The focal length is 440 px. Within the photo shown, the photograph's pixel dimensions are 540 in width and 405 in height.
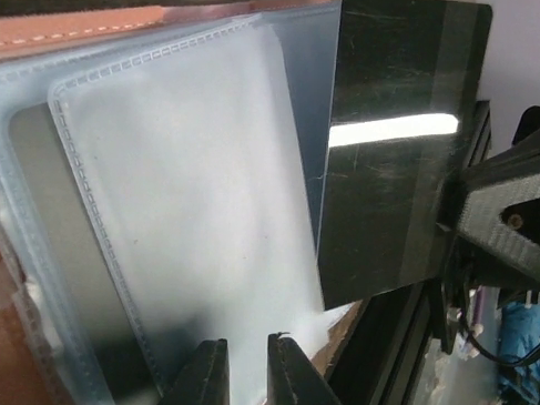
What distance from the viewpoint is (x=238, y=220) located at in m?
0.097

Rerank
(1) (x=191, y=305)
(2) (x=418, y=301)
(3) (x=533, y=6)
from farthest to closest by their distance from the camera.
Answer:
(3) (x=533, y=6)
(2) (x=418, y=301)
(1) (x=191, y=305)

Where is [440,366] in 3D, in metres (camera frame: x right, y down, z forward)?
(0.121, 0.116, 0.312)

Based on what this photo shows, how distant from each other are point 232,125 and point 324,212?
0.131 feet

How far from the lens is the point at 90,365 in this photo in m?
0.069

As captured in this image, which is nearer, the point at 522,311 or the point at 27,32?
the point at 27,32

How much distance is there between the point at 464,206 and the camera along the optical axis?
0.139m

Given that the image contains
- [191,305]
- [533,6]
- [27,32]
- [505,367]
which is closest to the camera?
[27,32]

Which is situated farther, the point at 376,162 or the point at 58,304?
the point at 376,162

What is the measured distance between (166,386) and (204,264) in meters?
0.025

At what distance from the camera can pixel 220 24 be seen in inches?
3.47

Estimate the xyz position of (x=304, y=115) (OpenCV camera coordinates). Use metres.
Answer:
(0.009, -0.023, 0.114)

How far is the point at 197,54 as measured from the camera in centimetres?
8.3

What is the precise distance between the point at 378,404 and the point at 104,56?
209 mm

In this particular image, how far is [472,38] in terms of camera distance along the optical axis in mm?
123

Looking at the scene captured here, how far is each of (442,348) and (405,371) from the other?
0.256 ft

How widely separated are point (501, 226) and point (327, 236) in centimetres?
6.2

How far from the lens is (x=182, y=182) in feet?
0.269

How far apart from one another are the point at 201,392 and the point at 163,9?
2.78 inches

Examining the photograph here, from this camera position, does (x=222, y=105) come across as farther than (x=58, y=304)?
Yes

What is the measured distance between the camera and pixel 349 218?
0.408 ft

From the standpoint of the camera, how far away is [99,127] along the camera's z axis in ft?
0.221

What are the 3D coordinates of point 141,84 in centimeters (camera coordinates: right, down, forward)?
(-2.2, -2.0, 7.3)
